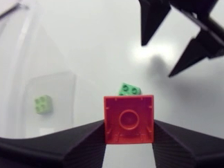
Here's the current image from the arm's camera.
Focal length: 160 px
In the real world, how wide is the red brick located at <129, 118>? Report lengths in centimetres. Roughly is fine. Approx. 3 cm
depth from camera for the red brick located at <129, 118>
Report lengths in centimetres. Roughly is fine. Approx. 10 cm
